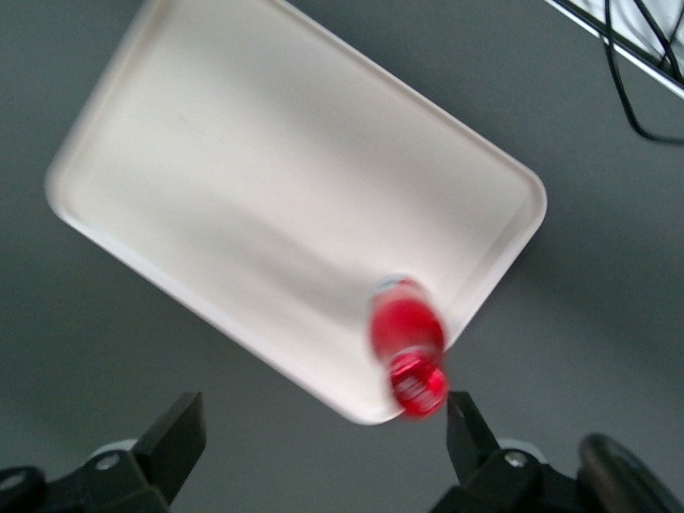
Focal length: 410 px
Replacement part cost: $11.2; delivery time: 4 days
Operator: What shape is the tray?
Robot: It is a rectangle with rounded corners.
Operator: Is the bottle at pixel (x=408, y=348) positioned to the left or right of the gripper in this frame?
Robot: right
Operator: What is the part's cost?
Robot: $11.2
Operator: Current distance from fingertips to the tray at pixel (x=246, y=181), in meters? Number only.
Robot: 0.264
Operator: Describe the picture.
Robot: A blurry red bottle is at the corner of a white tray on a grey surface, with black gripper fingers at the bottom and black cables at the top right.
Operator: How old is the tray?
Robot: Can't tell from the photo.
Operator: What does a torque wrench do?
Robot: It tightens a bolt or nut to a set torque.
